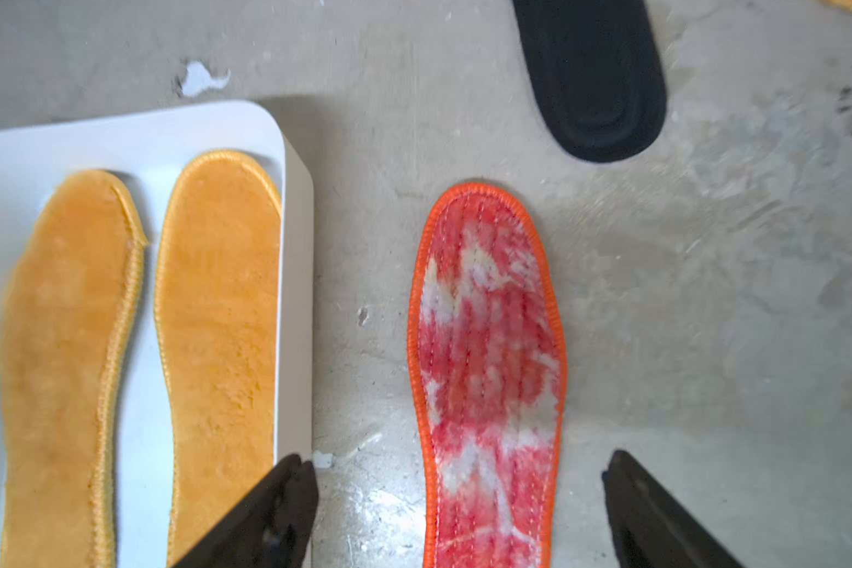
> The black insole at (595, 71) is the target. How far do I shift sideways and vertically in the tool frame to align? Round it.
7 centimeters right / 9 centimeters up
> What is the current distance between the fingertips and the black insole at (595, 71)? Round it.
18 centimeters
